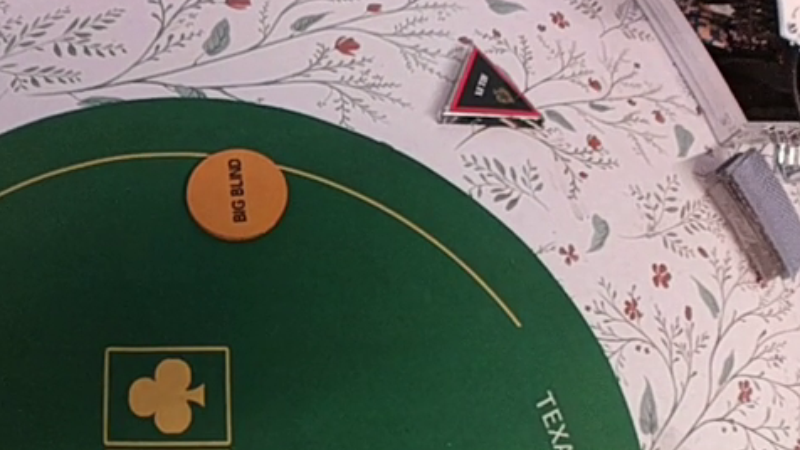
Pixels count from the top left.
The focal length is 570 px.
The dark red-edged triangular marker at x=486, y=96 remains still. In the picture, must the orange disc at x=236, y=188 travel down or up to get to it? up
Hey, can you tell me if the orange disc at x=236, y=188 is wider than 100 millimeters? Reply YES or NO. NO
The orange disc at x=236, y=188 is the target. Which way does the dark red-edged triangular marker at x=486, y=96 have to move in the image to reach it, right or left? left
